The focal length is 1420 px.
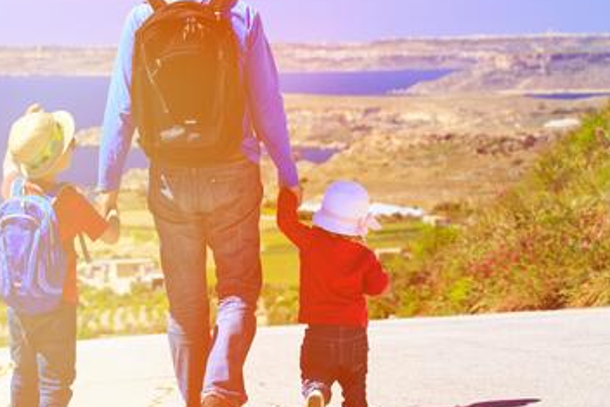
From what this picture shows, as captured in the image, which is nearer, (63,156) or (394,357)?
(63,156)

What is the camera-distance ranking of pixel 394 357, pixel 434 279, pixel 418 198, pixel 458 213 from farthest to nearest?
pixel 418 198 > pixel 458 213 > pixel 434 279 > pixel 394 357

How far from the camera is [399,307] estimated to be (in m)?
17.2

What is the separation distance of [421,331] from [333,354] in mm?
4658

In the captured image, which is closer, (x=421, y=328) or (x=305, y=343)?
(x=305, y=343)

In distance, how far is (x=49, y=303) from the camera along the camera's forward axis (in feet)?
21.5

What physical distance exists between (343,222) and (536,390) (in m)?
1.55

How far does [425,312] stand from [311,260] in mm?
9449

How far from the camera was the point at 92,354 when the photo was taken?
12.0 metres

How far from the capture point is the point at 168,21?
6.39m

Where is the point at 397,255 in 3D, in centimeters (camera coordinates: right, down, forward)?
(135, 76, 2091)

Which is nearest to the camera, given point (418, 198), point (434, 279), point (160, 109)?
point (160, 109)

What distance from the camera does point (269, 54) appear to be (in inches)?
260

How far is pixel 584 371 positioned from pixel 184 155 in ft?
9.78

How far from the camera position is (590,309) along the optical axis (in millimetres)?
12542

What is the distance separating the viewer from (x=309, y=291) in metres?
7.02

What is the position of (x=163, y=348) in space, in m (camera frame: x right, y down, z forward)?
(-1.20, 1.24, 12.15)

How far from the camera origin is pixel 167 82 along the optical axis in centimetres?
638

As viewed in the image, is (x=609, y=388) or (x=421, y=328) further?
(x=421, y=328)

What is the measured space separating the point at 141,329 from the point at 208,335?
2971cm

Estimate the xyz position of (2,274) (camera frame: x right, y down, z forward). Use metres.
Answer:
(-1.39, 0.33, 6.53)

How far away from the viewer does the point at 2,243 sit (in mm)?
6565

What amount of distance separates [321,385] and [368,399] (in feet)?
3.12
